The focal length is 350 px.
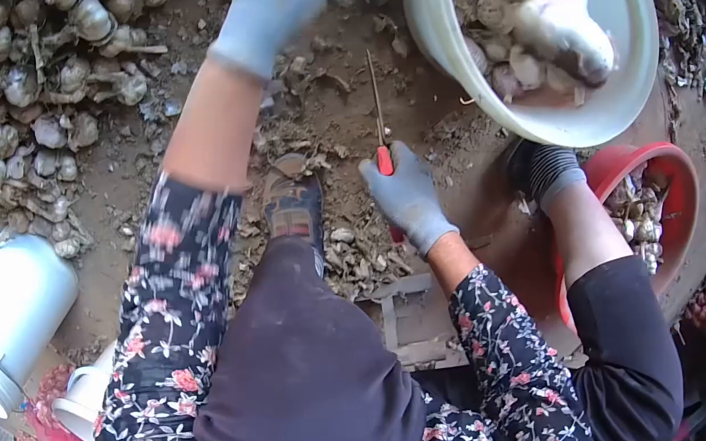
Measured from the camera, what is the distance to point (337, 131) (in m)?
0.501

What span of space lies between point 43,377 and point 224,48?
126.9 centimetres

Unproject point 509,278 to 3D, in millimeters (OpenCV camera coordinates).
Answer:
(313, 107, 639)

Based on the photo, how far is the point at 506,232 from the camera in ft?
1.957

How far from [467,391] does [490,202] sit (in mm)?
305

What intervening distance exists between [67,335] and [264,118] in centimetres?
95.5

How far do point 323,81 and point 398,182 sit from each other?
194mm

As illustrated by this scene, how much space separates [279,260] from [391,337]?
1.236 feet

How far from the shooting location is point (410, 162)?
38.8cm

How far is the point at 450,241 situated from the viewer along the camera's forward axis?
0.356 meters

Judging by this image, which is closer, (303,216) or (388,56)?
(388,56)

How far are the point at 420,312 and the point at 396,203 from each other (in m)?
0.395

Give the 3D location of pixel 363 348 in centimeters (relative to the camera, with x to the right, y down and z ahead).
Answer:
(0.8, 7.7, 20.3)

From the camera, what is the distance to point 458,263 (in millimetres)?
351

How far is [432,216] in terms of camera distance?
36.5cm

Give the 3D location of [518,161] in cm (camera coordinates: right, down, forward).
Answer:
(25.7, -9.2, 49.1)

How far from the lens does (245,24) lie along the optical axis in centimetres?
20.0

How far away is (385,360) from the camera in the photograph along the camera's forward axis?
0.205m

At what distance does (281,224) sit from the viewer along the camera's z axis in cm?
51.5
